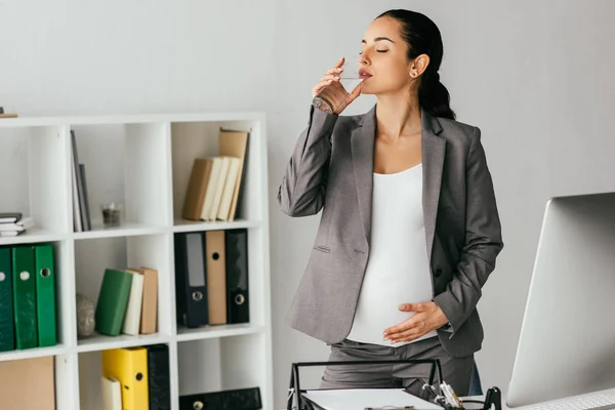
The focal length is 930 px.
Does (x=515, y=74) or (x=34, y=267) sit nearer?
(x=34, y=267)

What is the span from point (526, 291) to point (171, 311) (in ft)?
6.25

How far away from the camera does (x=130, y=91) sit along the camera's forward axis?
3.36 meters

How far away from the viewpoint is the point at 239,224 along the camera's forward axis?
3.24 meters

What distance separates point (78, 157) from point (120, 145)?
161 mm

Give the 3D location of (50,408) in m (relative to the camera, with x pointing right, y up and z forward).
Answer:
(-0.86, -0.68, 3.14)

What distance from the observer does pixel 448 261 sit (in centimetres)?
241

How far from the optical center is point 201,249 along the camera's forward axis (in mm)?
3230

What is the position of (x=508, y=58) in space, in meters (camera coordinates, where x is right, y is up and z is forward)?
(0.90, 0.65, 4.16)

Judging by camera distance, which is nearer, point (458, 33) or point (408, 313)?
point (408, 313)

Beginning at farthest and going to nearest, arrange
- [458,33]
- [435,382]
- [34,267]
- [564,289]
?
[458,33], [34,267], [435,382], [564,289]

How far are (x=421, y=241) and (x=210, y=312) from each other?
1168mm

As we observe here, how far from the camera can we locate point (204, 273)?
324 centimetres

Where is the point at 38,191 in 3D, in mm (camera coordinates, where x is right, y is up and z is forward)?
(-910, 47, 3158)

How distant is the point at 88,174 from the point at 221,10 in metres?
0.80

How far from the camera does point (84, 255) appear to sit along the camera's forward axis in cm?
333

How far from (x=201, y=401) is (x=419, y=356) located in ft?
3.95

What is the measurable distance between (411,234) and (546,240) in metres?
0.74

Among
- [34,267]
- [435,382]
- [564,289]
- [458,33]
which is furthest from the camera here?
[458,33]

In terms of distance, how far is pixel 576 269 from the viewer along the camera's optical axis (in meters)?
1.62

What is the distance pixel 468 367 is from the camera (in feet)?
7.97

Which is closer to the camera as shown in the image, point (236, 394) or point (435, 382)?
point (435, 382)

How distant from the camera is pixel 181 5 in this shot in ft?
11.3
